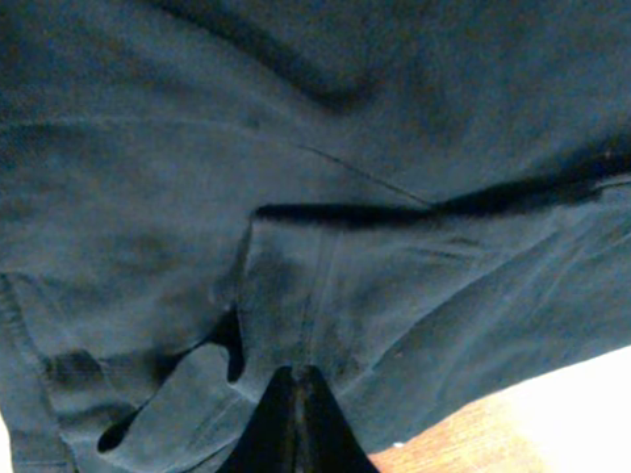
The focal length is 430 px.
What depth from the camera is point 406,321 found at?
0.144 metres

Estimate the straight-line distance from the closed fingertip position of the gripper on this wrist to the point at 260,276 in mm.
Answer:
43

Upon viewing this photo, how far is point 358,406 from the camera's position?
16.3cm

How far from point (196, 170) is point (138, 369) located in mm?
74

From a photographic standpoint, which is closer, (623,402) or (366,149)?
(366,149)

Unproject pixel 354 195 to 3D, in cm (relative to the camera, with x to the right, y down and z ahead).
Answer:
(1.1, -1.2, 12.4)

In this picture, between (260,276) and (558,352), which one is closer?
(260,276)

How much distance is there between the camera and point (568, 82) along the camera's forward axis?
11.7 centimetres

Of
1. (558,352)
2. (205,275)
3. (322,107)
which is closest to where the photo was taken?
(322,107)

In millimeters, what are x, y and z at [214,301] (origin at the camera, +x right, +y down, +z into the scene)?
(-32, 21, 135)

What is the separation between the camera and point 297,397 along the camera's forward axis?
77 mm

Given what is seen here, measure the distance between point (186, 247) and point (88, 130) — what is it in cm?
4.1

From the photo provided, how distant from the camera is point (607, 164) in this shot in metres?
0.132

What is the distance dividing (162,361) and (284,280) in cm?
5.2

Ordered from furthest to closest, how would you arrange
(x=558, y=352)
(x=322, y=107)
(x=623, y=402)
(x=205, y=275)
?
1. (x=623, y=402)
2. (x=558, y=352)
3. (x=205, y=275)
4. (x=322, y=107)

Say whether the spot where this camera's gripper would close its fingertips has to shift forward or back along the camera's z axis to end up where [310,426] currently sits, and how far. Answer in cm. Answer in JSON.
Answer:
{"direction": "back", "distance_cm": 2.9}

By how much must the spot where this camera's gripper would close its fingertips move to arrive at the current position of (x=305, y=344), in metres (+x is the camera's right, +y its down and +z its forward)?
(0.001, 0.002, 0.047)

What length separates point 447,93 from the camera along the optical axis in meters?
0.113

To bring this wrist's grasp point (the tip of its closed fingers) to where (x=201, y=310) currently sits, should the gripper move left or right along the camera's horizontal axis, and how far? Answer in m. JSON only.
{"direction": "left", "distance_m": 0.033}

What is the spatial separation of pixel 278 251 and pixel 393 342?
0.181 ft

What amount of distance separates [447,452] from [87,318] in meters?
0.160

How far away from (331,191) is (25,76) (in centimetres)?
8.1

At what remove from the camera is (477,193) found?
130 millimetres

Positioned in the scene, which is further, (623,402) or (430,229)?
(623,402)

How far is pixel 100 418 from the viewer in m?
0.147

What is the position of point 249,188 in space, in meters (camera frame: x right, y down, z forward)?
(-0.019, -0.013, 0.120)

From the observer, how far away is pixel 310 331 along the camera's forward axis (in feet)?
0.458
